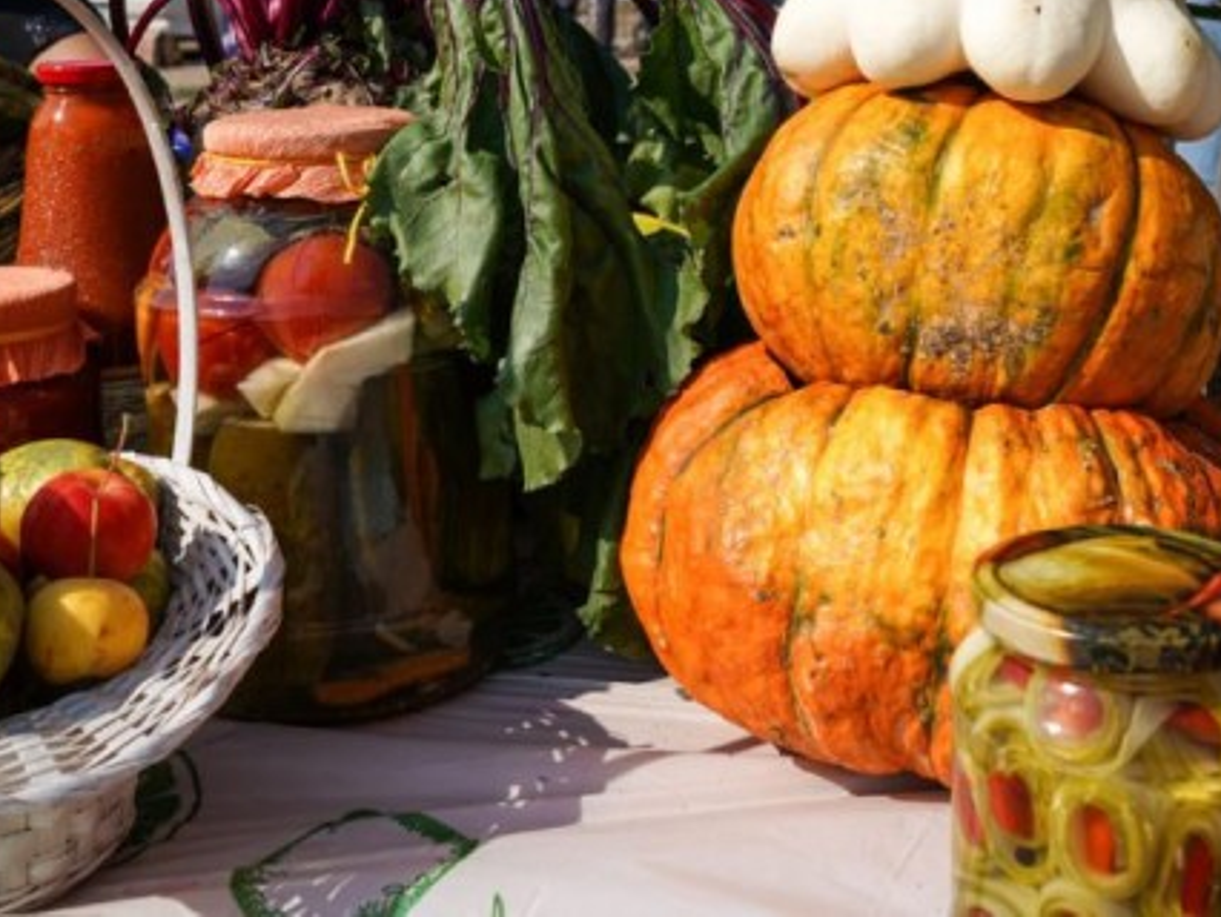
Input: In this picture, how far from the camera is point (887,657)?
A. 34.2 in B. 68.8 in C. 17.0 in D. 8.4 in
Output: A. 34.2 in
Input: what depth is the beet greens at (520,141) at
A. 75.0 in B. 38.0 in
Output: B. 38.0 in
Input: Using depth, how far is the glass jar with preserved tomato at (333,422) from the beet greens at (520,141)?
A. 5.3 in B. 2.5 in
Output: A. 5.3 in
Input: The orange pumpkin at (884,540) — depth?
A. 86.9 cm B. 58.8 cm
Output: A. 86.9 cm
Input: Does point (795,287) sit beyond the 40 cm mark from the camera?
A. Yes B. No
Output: A. Yes
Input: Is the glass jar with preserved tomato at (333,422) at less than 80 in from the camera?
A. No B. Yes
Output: B. Yes
